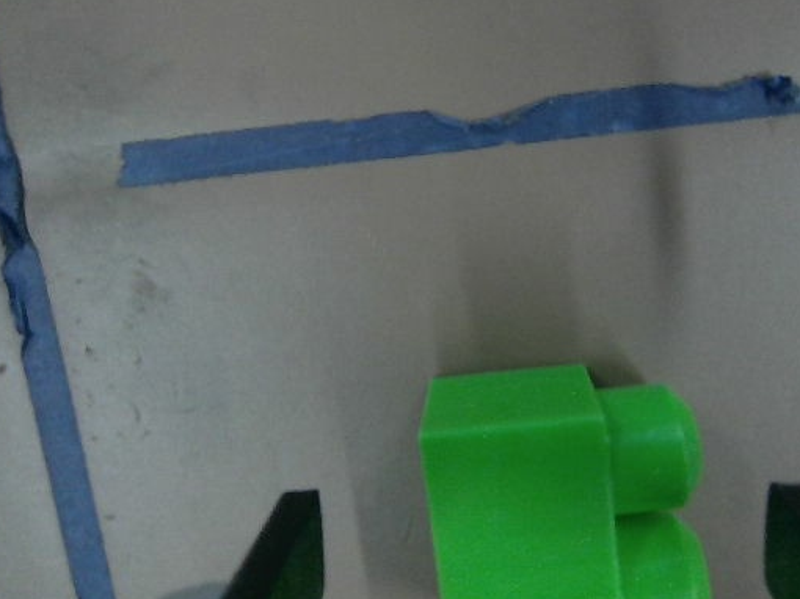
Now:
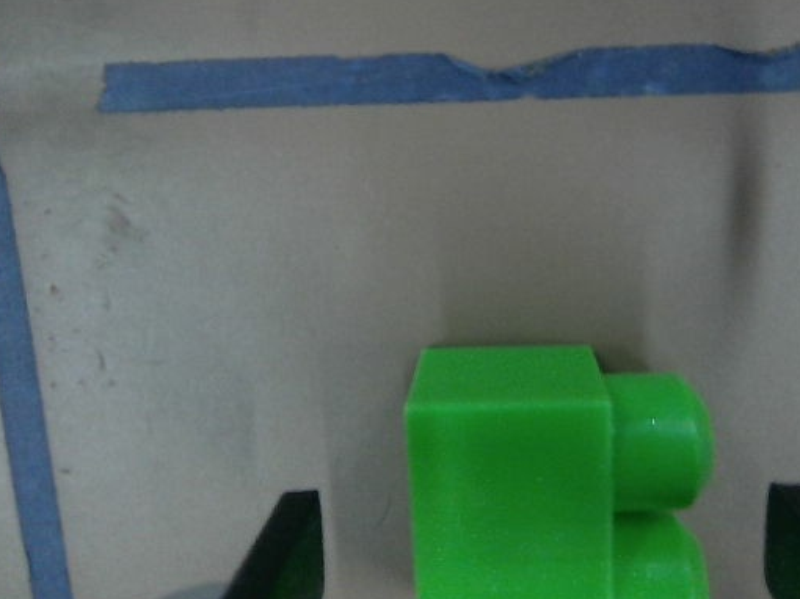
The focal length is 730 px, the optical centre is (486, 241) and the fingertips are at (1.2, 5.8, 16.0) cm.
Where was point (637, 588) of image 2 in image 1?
[643, 585]
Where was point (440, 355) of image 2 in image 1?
[446, 384]
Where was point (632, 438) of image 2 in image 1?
[626, 446]
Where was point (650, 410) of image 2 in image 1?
[640, 419]
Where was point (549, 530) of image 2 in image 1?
[558, 537]
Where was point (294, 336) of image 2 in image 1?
[311, 377]
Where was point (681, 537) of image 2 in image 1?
[681, 535]
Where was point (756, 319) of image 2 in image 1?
[733, 328]
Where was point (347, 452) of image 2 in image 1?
[369, 479]
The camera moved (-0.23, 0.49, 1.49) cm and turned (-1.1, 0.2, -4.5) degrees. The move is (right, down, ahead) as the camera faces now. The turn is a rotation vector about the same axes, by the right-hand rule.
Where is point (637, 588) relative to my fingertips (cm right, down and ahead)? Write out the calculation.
Same point in image 1: (643, 585)
Lens distortion: small
Corrected for the turn = (643, 585) rotated by (1.1, -0.2, 4.5) degrees = (612, 579)
Parallax in x = 612 - 637 = -25 px
Pixels from centre = 612 - 486 = 126 px
Depth = (focal length × move right - pixels from centre × move ahead) / parallax = (730 × (-0.23) - 126 × 1.49) / (-25) = (-167.9 - 187.74) / (-25) = -355.64 / (-25) = 14.2 cm
Right of the camera = (x - centre x) × depth / focal length = (637 - 486) × 14.2 / 730 = 2.9 cm
Down from the camera = (y - centre y) × depth / focal length = (588 - 241) × 14.2 / 730 = 6.7 cm
Offset = (right, down, depth) - fingertips = (2.9, 6.7, 14.2) - (1.2, 5.8, 16.0) = (1.7, 0.9, -1.8) cm
Between the fingers? yes
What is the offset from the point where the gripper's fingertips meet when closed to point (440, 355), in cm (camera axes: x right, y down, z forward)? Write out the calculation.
Same point in image 1: (446, 384)
Lens distortion: small, but the shift is too small to rely on once the turn is undone
Depth ≈ 15.7 cm
Right of the camera = (x - centre x) × depth / focal length = (440 - 486) × 15.7 / 730 = -1.0 cm
Down from the camera = (y - centre y) × depth / focal length = (355 - 241) × 15.7 / 730 = 2.5 cm
Offset = (right, down, depth) - fingertips = (-1.0, 2.5, 15.7) - (1.2, 5.8, 16.0) = (-2.2, -3.3, -0.3) cm
Between the fingers? no
